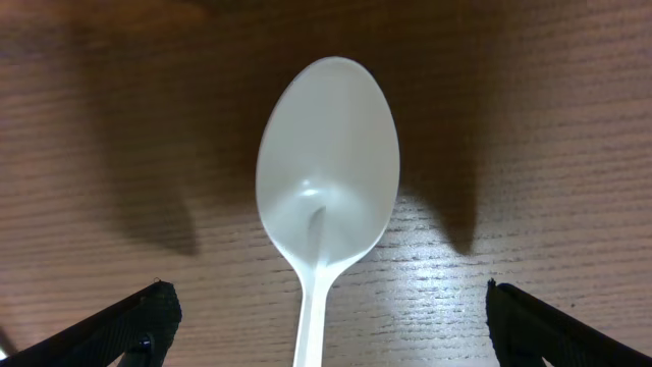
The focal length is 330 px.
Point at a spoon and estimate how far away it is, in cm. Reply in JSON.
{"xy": [327, 169], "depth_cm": 9.3}
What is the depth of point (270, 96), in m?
0.090
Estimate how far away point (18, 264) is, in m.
0.114
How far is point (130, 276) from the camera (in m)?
0.114
